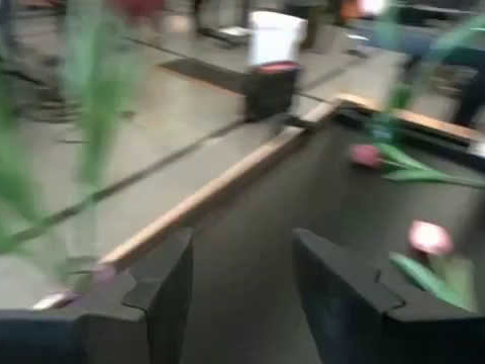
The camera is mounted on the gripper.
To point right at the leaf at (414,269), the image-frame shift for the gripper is down.
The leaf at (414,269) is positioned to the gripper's right.
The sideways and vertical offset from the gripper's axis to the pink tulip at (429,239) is 0.270 meters to the right and 0.155 meters down.
